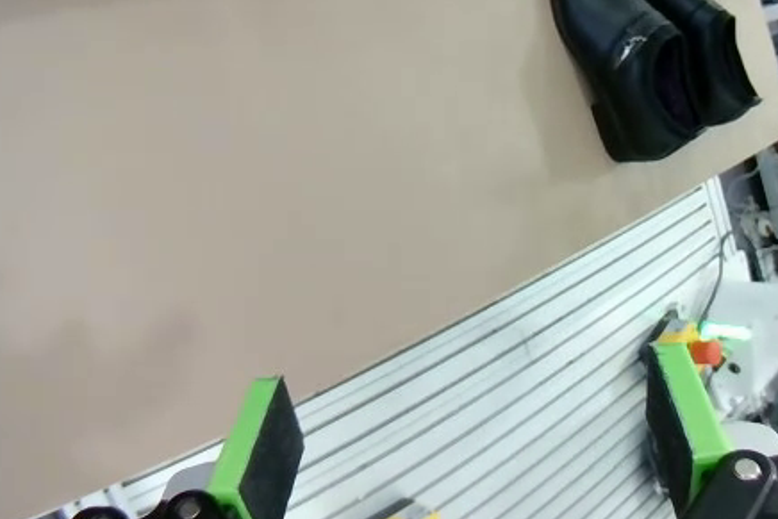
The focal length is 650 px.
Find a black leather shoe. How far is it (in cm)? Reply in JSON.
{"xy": [630, 56], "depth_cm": 61.4}
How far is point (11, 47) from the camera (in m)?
0.337
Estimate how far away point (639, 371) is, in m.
0.885
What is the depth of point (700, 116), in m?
0.740
